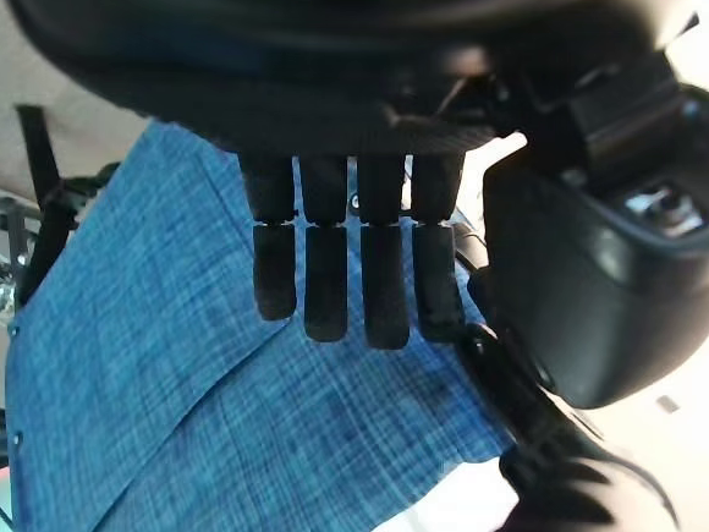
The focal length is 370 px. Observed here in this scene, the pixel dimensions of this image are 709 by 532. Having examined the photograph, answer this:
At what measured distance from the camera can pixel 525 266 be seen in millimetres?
68

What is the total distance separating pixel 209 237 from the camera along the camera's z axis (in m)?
0.256

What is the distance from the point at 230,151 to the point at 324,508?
0.177 meters

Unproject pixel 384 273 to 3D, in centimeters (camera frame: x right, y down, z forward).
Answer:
(1.1, 0.3, 13.1)

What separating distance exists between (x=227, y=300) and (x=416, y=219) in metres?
0.160

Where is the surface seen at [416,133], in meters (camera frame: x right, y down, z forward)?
(0.012, -0.025, 0.070)

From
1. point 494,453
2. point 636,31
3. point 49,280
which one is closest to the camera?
point 636,31

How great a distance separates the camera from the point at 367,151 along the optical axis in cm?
7.6

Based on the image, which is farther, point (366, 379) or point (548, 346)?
point (366, 379)

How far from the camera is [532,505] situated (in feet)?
0.277

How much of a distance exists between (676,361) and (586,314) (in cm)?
2.0

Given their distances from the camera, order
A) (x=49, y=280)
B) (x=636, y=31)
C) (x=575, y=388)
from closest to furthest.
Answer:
(x=636, y=31), (x=575, y=388), (x=49, y=280)

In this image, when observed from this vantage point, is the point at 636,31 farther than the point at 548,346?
No

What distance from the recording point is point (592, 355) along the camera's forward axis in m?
0.063

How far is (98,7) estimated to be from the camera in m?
0.042

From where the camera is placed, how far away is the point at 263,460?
20.3 centimetres

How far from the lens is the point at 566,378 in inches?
2.78

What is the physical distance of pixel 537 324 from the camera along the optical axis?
0.071 meters

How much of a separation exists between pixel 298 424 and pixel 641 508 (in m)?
0.159

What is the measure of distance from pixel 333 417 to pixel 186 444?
105 millimetres

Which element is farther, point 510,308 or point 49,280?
point 49,280

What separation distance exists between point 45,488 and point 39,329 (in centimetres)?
14.9

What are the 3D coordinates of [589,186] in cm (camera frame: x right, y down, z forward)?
(3.3, -1.1, 5.3)
